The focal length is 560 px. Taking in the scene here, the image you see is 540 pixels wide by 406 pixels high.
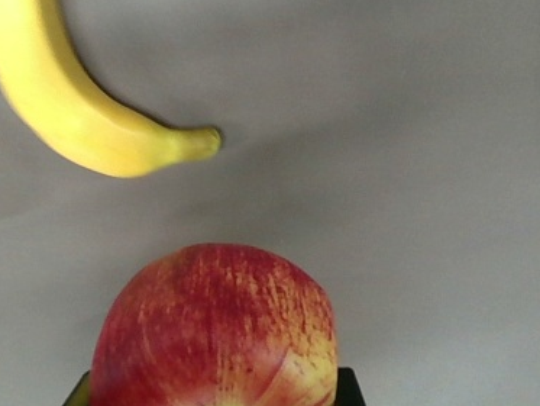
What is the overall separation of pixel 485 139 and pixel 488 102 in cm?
2.4

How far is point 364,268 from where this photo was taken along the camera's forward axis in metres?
0.374

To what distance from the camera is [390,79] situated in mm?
313

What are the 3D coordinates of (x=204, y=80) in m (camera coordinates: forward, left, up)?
(0.308, 0.036, 0.068)

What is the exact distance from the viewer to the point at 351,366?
1.363 ft

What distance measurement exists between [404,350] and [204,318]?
12.22 inches

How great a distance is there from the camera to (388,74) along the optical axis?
31.2 centimetres

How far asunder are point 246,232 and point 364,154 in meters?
0.088

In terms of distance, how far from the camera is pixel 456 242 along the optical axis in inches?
14.48

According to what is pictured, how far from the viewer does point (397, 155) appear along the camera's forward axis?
1.101 feet

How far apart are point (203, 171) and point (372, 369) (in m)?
0.200

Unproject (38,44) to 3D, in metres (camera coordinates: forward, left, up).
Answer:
(0.260, 0.110, 0.075)

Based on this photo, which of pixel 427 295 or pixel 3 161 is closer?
pixel 3 161

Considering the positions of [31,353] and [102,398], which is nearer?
[102,398]

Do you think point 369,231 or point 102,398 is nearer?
point 102,398

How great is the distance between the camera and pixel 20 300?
37.5 cm

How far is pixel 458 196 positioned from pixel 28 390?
33.5 cm

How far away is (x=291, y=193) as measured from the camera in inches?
13.57

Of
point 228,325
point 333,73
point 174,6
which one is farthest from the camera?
point 333,73

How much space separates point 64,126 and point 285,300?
0.610ft

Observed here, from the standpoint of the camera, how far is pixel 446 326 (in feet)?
1.318

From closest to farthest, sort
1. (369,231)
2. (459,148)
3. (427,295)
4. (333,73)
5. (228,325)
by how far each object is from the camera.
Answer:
(228,325), (333,73), (459,148), (369,231), (427,295)

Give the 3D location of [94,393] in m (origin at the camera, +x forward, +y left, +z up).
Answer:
(0.135, 0.042, -0.046)
